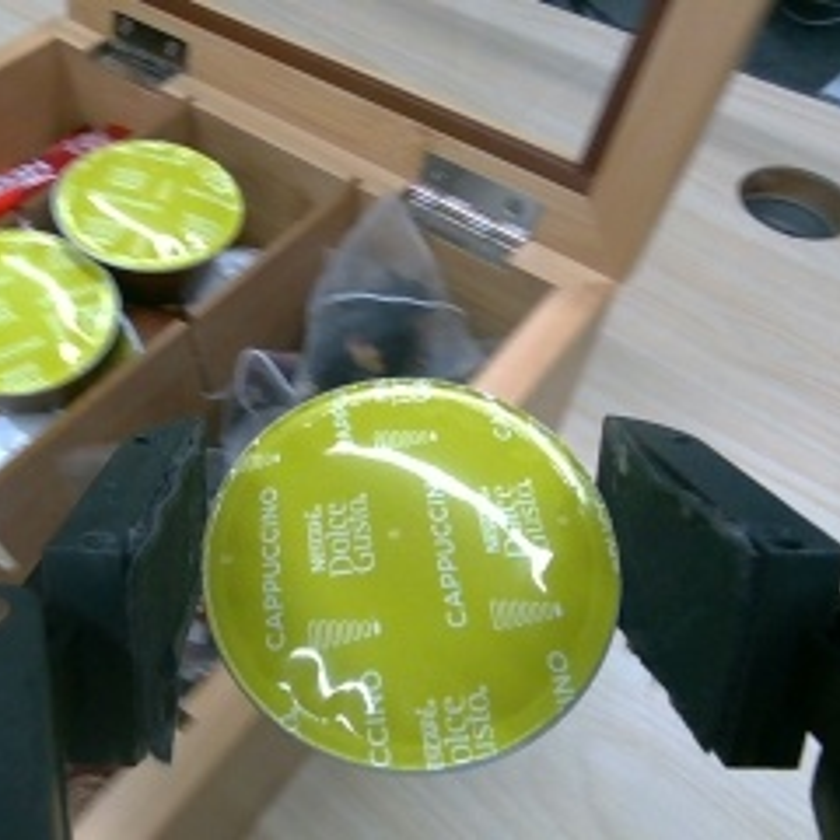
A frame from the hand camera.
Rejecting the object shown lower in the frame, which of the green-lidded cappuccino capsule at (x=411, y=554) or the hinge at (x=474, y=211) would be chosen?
the hinge

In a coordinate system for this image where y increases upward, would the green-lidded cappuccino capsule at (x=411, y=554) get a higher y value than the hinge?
no

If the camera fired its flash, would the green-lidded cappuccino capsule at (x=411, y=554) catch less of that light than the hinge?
no

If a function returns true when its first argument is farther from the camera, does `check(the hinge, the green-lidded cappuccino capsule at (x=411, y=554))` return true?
yes

